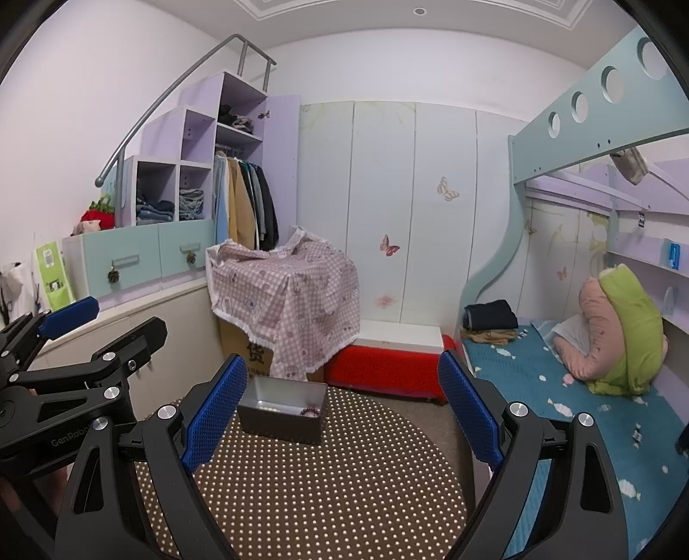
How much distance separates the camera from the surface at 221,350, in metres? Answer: 1.285
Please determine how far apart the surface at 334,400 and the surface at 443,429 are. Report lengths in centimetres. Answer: 109.3
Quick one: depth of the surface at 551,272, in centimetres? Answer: 136.4
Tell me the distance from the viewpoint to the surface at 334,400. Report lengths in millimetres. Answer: 511
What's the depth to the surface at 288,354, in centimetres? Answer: 103.2
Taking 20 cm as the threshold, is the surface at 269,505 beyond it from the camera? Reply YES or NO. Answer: YES.
